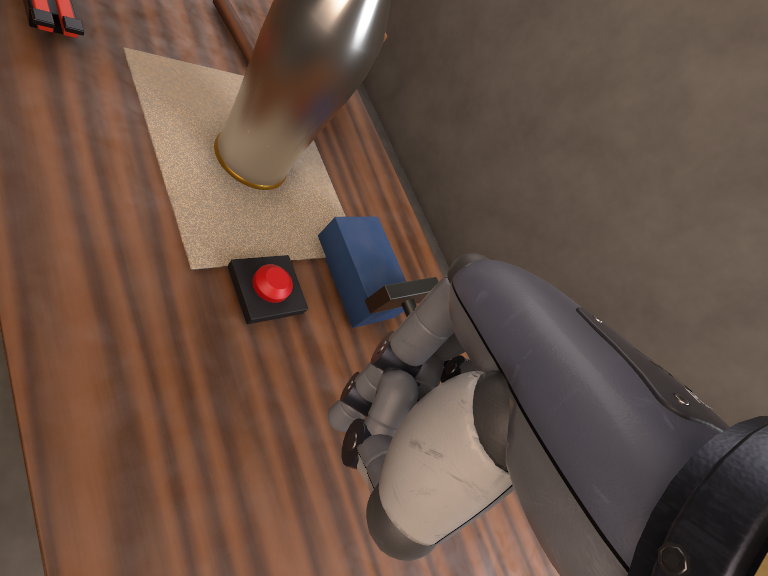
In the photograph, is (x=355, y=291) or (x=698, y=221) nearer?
(x=355, y=291)

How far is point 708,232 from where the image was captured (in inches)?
56.92

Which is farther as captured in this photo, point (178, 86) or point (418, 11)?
point (418, 11)

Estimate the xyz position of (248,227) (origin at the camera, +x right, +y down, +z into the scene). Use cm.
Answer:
(-19.2, -8.6, 59.8)

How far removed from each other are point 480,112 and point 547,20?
17.13 inches

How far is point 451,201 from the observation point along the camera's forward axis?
7.177 ft

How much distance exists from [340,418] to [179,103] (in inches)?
24.31

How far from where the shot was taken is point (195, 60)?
2.247ft

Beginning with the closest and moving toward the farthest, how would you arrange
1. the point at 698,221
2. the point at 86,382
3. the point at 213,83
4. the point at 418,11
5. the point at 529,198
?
1. the point at 86,382
2. the point at 213,83
3. the point at 698,221
4. the point at 529,198
5. the point at 418,11

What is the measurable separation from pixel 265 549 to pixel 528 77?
1.97 metres

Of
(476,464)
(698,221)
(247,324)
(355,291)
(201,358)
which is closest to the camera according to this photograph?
(476,464)

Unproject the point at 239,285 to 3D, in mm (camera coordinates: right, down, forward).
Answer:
(-184, -3, 537)

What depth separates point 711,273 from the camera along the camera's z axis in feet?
4.77

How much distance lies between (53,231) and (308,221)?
0.32 metres

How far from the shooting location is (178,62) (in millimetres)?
654

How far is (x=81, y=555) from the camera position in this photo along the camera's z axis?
1.170 feet

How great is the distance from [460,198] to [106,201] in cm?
183.0

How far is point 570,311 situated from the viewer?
106mm

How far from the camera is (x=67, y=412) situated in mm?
392

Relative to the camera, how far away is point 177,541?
0.40m

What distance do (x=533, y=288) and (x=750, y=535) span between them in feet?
0.23

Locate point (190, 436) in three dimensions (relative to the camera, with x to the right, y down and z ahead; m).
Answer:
(-0.203, 0.156, 0.444)

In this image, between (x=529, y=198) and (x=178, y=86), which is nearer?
(x=178, y=86)
